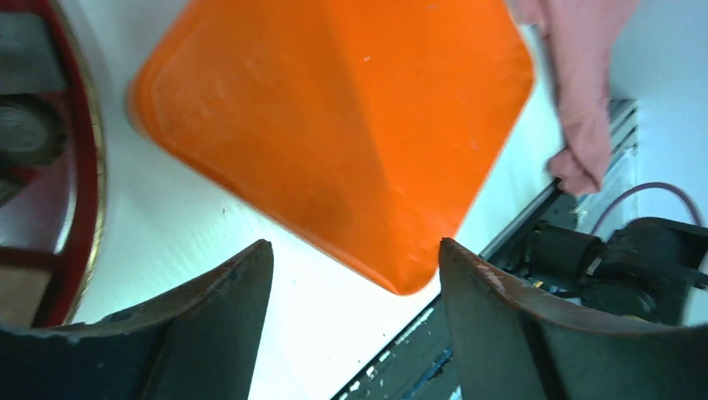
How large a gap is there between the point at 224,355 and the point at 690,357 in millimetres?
95

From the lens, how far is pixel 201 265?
199mm

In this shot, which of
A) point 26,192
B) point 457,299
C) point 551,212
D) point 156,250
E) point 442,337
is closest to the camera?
point 457,299

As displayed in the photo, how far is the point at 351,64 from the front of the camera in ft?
0.530

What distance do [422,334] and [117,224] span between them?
255 millimetres

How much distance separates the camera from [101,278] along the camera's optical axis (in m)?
0.172

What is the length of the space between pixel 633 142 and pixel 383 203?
542mm

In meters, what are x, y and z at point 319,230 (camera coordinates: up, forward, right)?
(-0.013, 0.165, -0.018)

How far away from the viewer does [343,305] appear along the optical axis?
265 mm

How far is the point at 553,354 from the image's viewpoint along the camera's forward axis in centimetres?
6.2

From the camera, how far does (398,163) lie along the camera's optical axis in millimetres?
186

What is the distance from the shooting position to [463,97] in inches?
8.13

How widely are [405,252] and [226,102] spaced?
0.392 feet

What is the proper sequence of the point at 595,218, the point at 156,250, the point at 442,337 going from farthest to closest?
the point at 595,218 > the point at 442,337 > the point at 156,250

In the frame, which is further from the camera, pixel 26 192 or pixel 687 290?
pixel 687 290

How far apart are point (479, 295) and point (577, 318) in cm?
3.2

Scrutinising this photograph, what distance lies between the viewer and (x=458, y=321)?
12.1 centimetres

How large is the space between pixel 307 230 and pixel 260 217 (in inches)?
2.41

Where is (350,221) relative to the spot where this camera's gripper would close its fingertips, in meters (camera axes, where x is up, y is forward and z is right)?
(0.009, 0.025, -0.003)

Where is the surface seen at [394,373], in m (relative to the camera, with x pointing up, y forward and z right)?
(-0.150, 0.311, 0.030)

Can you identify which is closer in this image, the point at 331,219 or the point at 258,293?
the point at 258,293

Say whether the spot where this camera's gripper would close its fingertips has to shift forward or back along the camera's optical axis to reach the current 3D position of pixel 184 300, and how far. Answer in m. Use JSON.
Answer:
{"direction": "back", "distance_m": 0.064}

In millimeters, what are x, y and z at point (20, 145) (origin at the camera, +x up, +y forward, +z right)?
(21, 132, -125)

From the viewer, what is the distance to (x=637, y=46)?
1.597 feet

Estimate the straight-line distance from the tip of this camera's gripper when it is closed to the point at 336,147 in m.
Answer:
0.046

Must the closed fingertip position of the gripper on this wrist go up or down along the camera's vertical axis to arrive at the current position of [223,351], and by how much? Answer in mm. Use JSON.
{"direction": "down", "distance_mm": 21}

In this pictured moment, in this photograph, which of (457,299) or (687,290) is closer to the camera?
(457,299)
